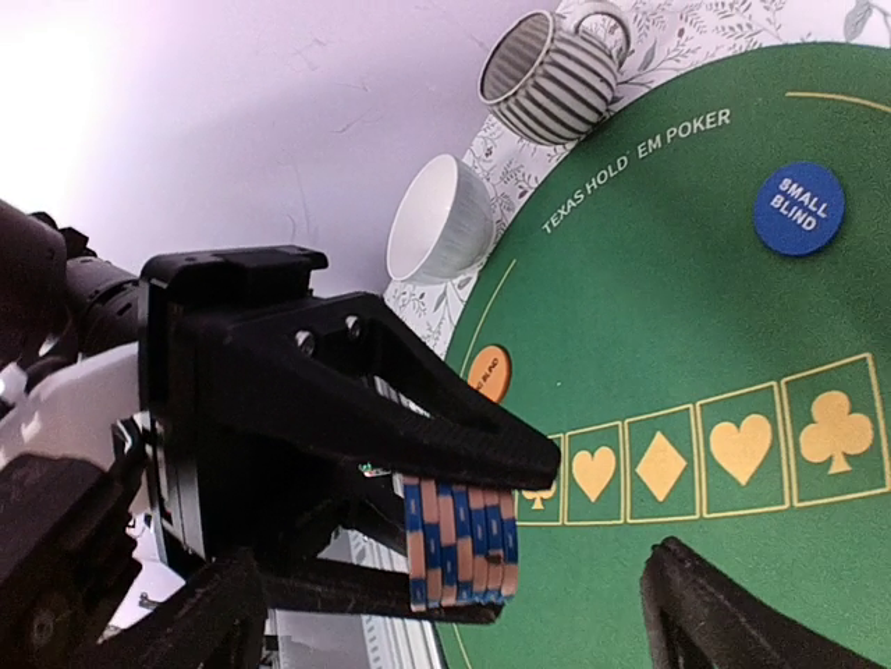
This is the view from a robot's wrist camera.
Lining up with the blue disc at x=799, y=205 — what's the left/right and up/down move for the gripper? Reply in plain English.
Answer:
16 centimetres to the right and 7 centimetres up should do it.
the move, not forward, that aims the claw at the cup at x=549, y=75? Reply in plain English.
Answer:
Shift 7 centimetres to the right and 12 centimetres up.
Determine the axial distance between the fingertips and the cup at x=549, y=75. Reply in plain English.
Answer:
I'd say 26 centimetres.
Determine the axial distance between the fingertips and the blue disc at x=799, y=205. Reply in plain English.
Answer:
12 centimetres forward.
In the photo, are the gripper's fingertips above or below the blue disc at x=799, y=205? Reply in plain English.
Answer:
The gripper's fingertips appear below the blue disc at x=799, y=205 in the photo.
